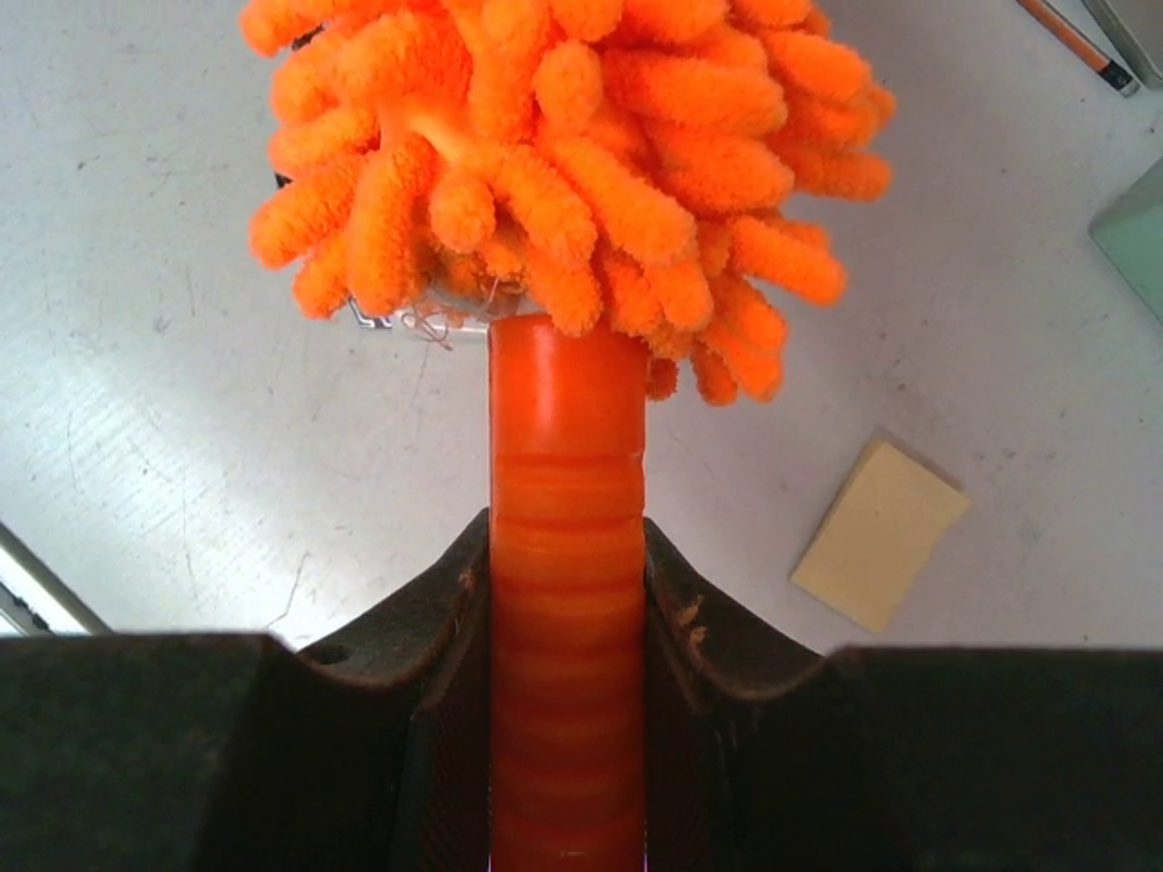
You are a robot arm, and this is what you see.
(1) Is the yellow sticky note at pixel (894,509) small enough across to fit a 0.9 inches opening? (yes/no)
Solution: no
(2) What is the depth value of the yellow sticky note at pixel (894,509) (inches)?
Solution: 12.9 inches
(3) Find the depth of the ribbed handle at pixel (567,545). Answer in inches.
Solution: 4.1 inches
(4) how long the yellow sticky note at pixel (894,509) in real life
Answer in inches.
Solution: 3.0 inches
